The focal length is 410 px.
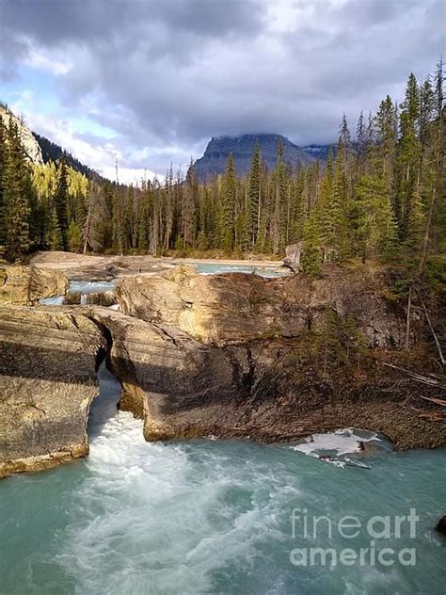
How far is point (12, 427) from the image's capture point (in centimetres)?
1329

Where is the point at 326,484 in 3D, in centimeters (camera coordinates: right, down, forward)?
(338, 612, 1332)

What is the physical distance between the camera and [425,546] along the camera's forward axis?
35.4ft

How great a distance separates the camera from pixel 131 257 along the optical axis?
59.5 meters

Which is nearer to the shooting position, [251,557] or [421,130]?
[251,557]

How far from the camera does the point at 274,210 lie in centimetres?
7131

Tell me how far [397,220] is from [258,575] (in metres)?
31.8

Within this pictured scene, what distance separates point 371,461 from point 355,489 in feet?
6.10

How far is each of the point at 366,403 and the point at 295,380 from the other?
3.13 metres

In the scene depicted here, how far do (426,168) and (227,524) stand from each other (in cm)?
3132

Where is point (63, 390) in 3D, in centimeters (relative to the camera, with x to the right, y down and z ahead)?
(-565, 328, 1439)

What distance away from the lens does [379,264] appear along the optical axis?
26234 mm

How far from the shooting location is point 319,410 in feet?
56.3

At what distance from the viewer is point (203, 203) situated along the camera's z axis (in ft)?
258

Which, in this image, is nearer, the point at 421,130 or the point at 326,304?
the point at 326,304

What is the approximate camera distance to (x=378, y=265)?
25328 millimetres

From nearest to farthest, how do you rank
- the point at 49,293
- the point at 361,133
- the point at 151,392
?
the point at 151,392
the point at 49,293
the point at 361,133

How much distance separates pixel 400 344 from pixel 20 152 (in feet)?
157

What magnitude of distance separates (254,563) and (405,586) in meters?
3.53

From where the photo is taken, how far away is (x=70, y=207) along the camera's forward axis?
76.1 m

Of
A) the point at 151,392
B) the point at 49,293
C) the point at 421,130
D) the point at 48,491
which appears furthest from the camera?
the point at 421,130

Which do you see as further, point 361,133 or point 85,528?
point 361,133

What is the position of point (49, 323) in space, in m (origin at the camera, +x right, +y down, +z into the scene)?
(-6.36, 0.95, 14.89)
